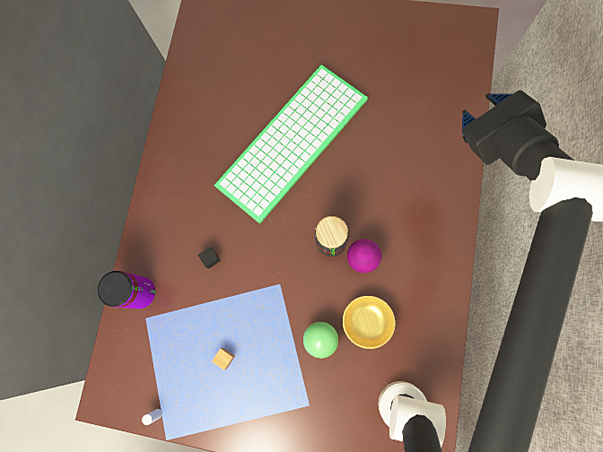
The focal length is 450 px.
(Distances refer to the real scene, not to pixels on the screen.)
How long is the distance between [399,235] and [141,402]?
0.614 meters

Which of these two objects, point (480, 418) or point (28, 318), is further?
point (28, 318)

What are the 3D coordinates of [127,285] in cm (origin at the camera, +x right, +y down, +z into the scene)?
(-31.6, 10.8, 80.6)

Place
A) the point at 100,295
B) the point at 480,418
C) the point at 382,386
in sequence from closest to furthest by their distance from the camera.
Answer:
the point at 480,418 < the point at 100,295 < the point at 382,386

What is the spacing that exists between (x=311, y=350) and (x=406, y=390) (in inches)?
7.33

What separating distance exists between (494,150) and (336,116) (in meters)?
0.405

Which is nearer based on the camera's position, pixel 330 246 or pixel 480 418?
pixel 480 418

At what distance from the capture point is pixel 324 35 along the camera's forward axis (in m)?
1.026

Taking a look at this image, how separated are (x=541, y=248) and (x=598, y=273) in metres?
0.194

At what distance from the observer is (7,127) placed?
2.790ft

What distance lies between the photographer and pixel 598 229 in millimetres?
653

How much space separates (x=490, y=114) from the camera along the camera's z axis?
2.117 ft

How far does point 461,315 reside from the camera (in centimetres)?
88.3

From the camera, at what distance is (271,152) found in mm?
957

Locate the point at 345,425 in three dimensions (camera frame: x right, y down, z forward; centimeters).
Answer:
(8.1, 37.6, 85.2)

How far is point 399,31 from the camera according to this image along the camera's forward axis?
101.7 cm

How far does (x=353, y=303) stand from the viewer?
87.5 centimetres

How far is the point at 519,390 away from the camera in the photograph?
46.0cm

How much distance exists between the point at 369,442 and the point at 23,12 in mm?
1049

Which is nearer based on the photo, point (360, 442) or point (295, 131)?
point (360, 442)

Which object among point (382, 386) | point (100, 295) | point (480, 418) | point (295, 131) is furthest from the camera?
point (295, 131)

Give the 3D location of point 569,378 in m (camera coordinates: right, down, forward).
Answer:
(0.386, 0.221, 0.667)

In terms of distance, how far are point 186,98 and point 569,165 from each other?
30.69 inches
